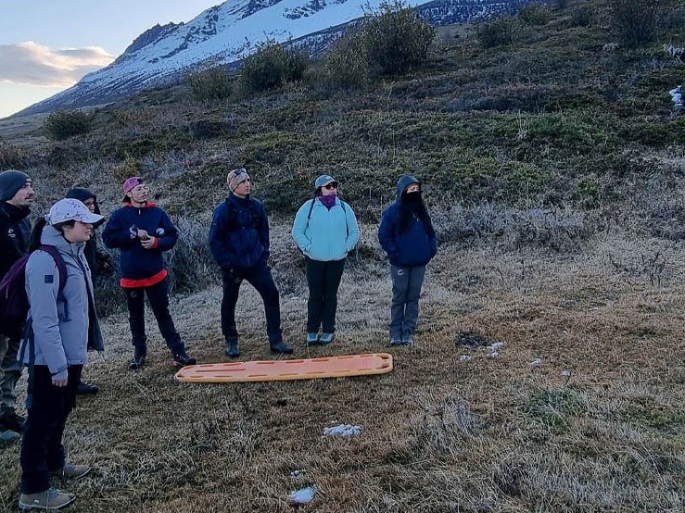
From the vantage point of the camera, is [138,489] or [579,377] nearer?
[138,489]

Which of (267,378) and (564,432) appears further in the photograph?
(267,378)

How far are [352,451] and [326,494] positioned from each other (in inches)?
19.5

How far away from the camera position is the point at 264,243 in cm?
538

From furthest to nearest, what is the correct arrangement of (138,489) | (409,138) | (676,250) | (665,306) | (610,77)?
(610,77)
(409,138)
(676,250)
(665,306)
(138,489)

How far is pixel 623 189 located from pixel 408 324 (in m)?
7.29

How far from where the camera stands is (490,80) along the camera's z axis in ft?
65.4

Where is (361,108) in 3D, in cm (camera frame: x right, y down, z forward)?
(65, -521, 1876)

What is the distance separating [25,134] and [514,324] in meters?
42.4

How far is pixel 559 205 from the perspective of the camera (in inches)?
404

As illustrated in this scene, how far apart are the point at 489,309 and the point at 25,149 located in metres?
22.6

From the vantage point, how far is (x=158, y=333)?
6469mm

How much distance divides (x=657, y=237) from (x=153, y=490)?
26.3 feet

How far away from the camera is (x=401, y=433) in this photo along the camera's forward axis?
348cm

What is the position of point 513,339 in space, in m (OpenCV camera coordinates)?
(1.66, 0.80, 5.25)

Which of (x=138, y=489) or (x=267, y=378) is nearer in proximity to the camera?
(x=138, y=489)

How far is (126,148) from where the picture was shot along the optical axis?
18.3 meters

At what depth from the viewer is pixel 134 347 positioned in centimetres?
547

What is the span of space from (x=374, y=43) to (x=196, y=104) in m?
9.38

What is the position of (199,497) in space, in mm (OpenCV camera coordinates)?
(-801, 1351, 3048)

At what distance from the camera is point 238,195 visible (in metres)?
5.17

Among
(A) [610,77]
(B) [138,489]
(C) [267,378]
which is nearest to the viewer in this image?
(B) [138,489]

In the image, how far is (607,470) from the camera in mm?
2706
